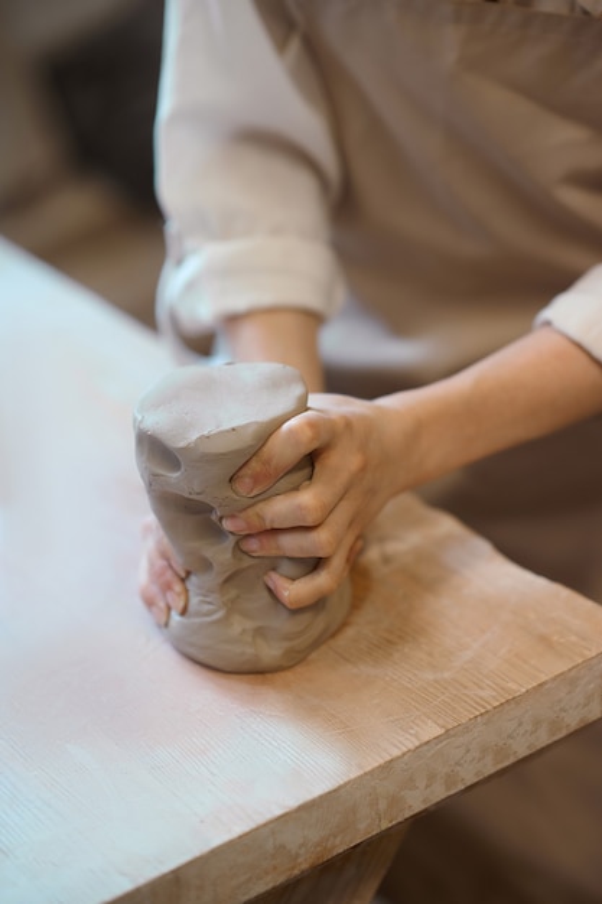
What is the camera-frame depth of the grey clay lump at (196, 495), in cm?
72.3
